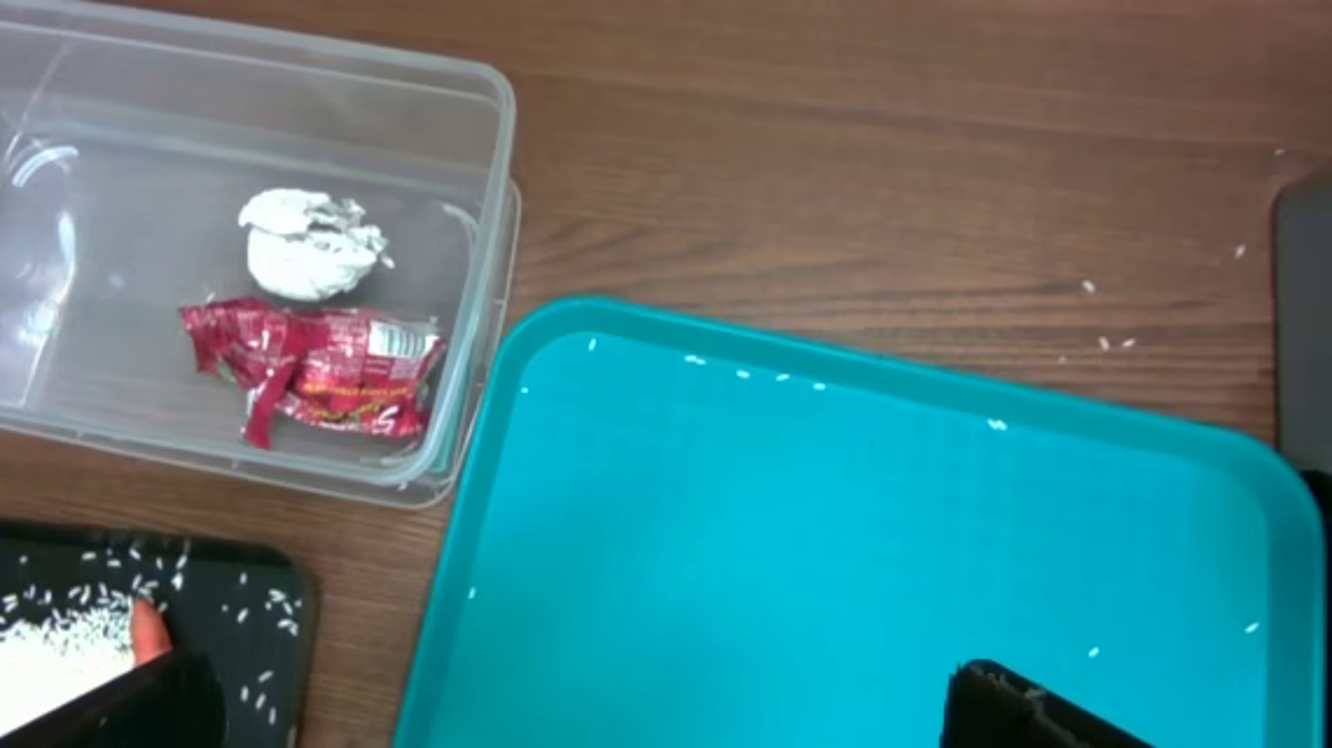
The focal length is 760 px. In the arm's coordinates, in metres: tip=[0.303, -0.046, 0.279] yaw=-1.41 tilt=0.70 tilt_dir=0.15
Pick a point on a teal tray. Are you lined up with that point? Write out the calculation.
Teal tray: at (784, 522)
Where the gripper would land, going straight down: (577, 631)
Error right in the picture ≈ 0.103 m
Error up in the picture ≈ 0.053 m
Picture right, in the arm's axes = (cos(yaw), sin(yaw)) = (cos(-1.41), sin(-1.41)) = (0.160, -0.987)
Picture up, in the arm's axes = (-sin(yaw), cos(yaw)) = (0.987, 0.160)
Move = error right × picture right + error up × picture up = 0.103 × (0.160, -0.987) + 0.053 × (0.987, 0.160) = (0.069, -0.093) m
Target = tip + move = (0.303, -0.046) + (0.069, -0.093) = (0.372, -0.139) m
Distance to move = √(0.069² + (-0.093)²) = 0.116 m
Lined up (within 0.02 m)? 0.116 ≥ 0.02, so no
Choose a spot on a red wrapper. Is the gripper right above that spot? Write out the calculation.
Red wrapper: at (333, 365)
Where the gripper would land, going straight down: (577, 631)
Error right in the picture ≈ -0.126 m
Error up in the picture ≈ 0.131 m
Picture right, in the arm's axes = (cos(yaw), sin(yaw)) = (cos(-1.41), sin(-1.41)) = (0.160, -0.987)
Picture up, in the arm's axes = (-sin(yaw), cos(yaw)) = (0.987, 0.160)
Move = error right × picture right + error up × picture up = -0.126 × (0.160, -0.987) + 0.131 × (0.987, 0.160) = (0.109, 0.145) m
Target = tip + move = (0.303, -0.046) + (0.109, 0.145) = (0.412, 0.099) m
Distance to move = √(0.109² + 0.145²) = 0.181 m
Lined up (within 0.02 m)? 0.181 ≥ 0.02, so no
